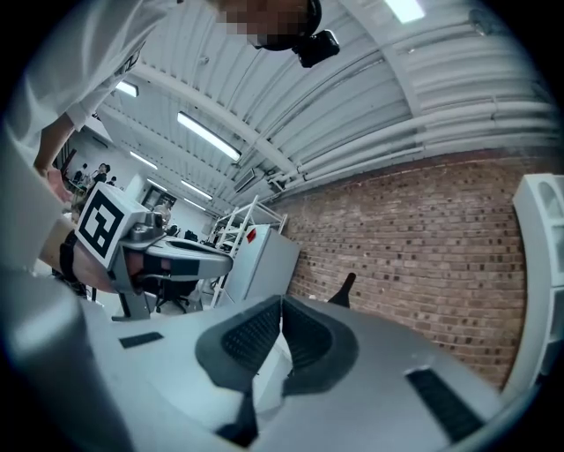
1. From the camera's point of view, which is nearer: the lamp at pixel (344, 290) or the surface at (195, 114)?
the lamp at pixel (344, 290)
2. How far away from the viewer does the surface at (256, 164) sit, in meters?
2.56 m
3. So how far is the surface at (315, 270) from the lamp at pixel (344, 290), in meters?
0.83 m
4. Give me the depth of the surface at (391, 266). (in meters)
0.85 m
5. How far back from the lens is the surface at (198, 187), in meters?
4.40 m
6. What distance is the surface at (315, 270) from the camera at, in meters?
1.38 m
